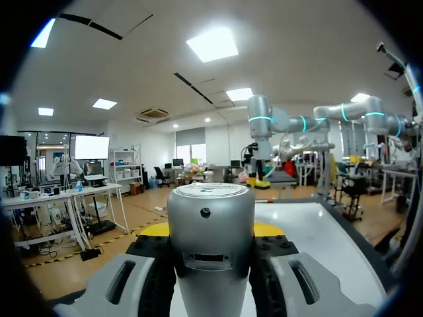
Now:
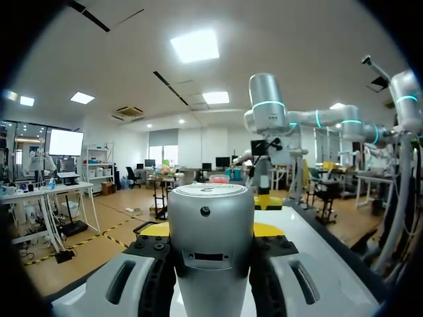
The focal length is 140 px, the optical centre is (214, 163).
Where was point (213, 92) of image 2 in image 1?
[237, 89]
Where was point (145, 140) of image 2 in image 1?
[172, 141]
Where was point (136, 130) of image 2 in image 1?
[162, 131]
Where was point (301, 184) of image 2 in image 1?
[329, 179]
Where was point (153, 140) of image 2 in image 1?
[180, 140]
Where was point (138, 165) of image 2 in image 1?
[166, 165]
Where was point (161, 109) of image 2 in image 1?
[186, 109]
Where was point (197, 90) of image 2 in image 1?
[220, 88]
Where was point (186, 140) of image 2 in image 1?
[213, 139]
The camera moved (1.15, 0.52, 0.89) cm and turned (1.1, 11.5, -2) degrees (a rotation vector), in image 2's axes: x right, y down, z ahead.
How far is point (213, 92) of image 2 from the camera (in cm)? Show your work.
Same point in image 1: (237, 89)
Lens distortion: too large to triangulate
Depth by eye ≈ 297.9 cm
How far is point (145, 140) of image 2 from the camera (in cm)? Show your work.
Same point in image 1: (172, 141)
Lens distortion: too large to triangulate
Depth by eye ≈ 555.2 cm
